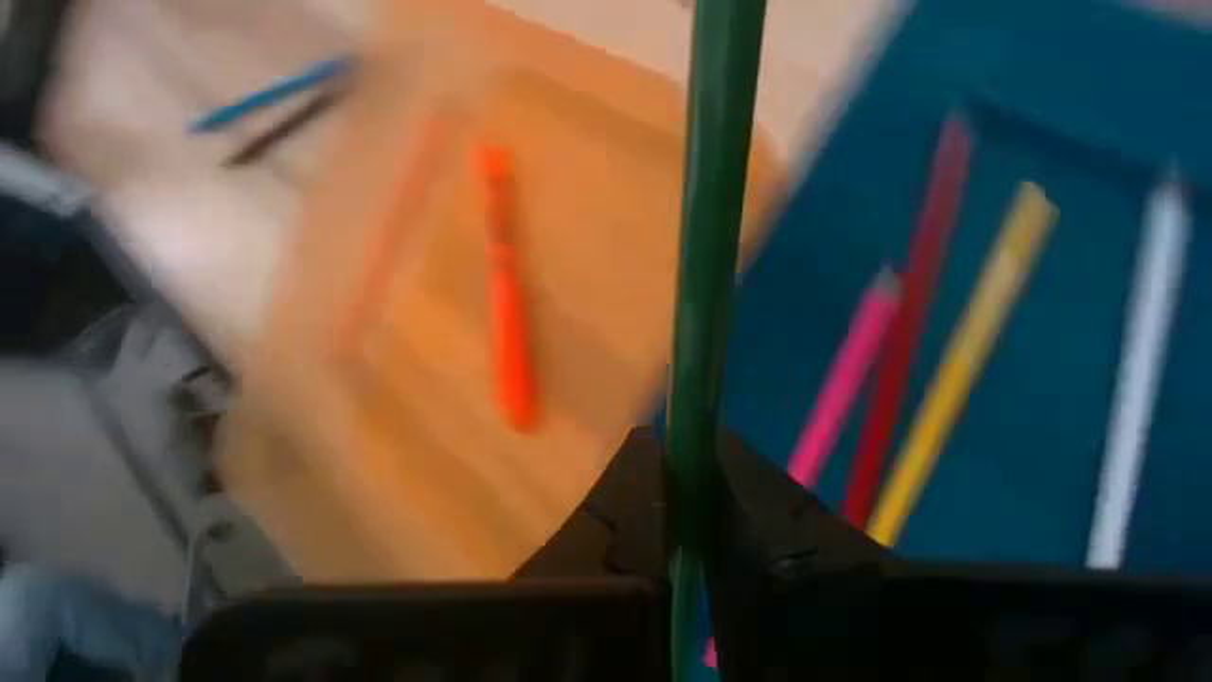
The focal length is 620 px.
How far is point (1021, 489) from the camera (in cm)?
20.0
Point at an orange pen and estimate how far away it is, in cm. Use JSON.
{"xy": [512, 340], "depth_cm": 29.4}
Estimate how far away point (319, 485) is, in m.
0.366
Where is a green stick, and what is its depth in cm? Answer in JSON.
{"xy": [726, 57], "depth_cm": 6.5}
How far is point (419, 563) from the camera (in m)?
0.331
